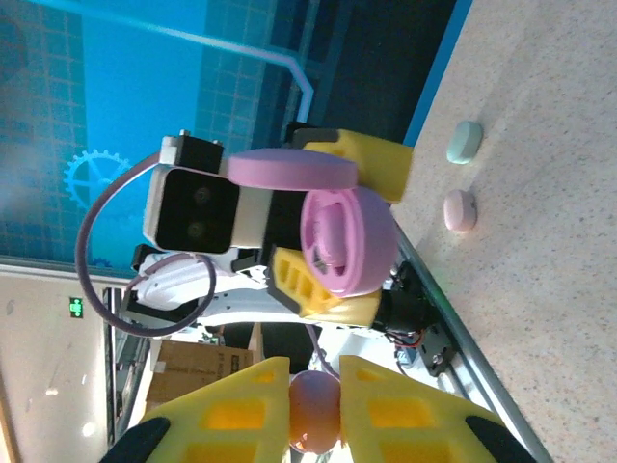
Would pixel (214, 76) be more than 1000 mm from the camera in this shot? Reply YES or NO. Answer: NO
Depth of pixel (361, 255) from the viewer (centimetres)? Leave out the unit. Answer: 11.8
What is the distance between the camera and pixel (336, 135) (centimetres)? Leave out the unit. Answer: 15.8
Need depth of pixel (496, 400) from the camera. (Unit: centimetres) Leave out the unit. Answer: 42.2
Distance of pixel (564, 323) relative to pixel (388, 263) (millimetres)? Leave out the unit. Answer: 326
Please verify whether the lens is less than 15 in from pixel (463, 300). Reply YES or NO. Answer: NO
